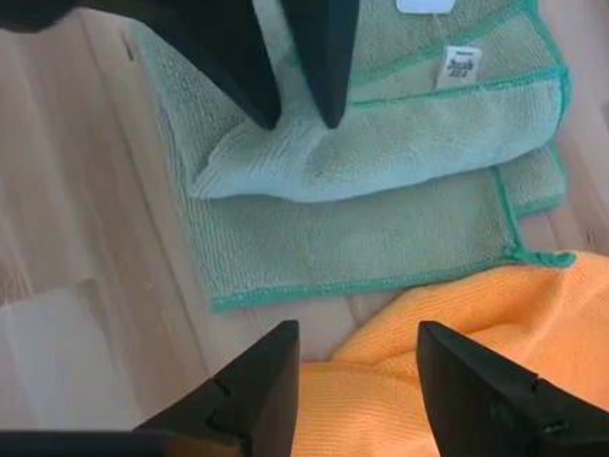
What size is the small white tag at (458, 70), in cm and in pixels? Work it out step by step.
Real size ≈ 2.1 cm
Opposite edges: (455, 85), (463, 48)
Size in pixels = √((463 − 455)² + (85 − 48)²) = 38 px
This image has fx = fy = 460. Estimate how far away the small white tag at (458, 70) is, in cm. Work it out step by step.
Depth = focal length × real size / size in pixels = 460 × 2.1 / 38 = 25.4 cm
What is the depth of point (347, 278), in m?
0.243
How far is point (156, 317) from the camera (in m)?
0.223
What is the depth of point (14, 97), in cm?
22.0
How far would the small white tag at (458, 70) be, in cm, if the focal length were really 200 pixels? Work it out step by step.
Depth = focal length × real size / size in pixels = 200 × 2.1 / 38 = 11.1 cm
